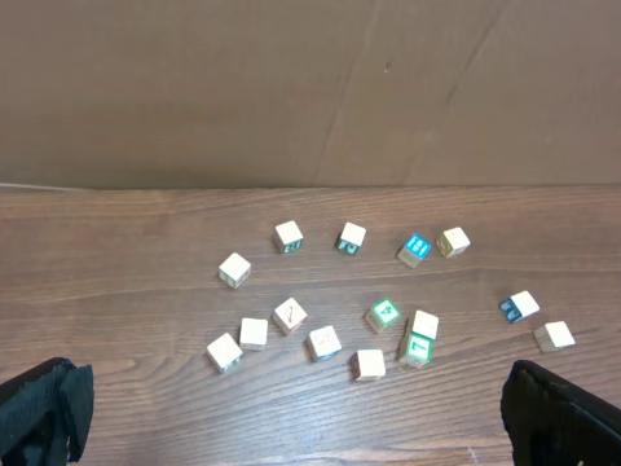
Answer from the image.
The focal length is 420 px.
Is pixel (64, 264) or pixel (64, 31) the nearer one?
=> Pixel (64, 31) is nearer.
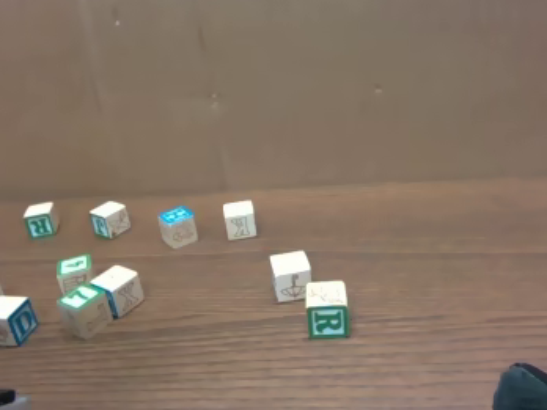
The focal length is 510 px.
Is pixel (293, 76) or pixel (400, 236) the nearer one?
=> Pixel (400, 236) is nearer.
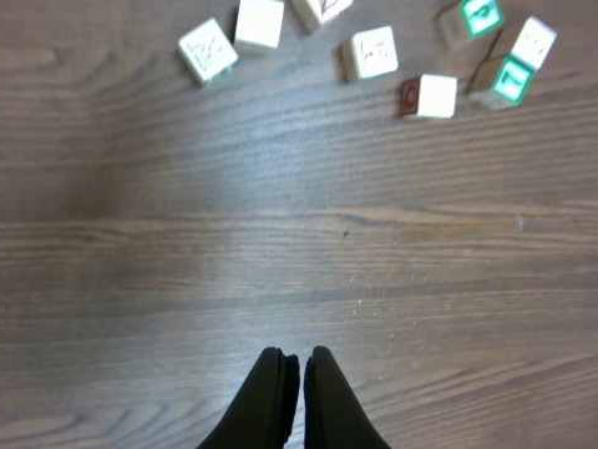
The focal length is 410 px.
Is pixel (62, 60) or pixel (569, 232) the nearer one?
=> Pixel (62, 60) is nearer.
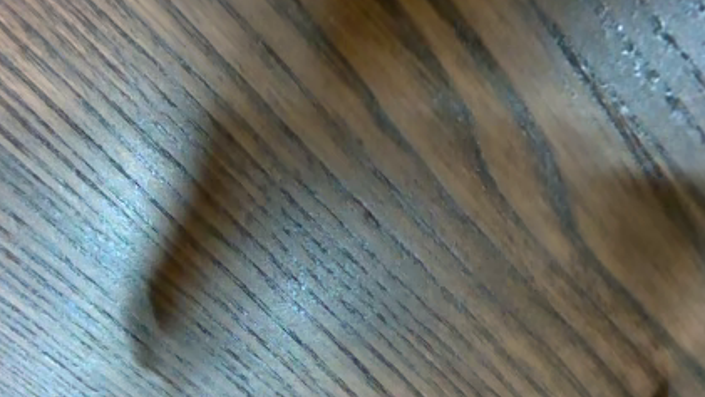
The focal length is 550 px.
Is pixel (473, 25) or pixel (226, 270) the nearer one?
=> Pixel (473, 25) is nearer.
